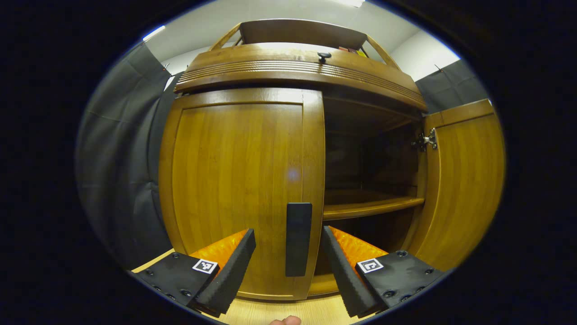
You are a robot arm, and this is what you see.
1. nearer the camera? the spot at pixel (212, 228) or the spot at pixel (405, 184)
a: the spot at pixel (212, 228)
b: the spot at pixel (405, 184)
a
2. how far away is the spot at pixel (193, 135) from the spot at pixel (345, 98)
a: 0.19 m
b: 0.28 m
b
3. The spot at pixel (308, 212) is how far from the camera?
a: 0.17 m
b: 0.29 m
a
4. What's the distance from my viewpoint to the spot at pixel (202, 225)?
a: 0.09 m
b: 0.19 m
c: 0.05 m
b
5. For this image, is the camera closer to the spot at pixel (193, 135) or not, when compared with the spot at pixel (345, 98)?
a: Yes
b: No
a
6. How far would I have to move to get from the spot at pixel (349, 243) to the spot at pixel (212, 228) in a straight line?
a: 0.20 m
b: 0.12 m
a
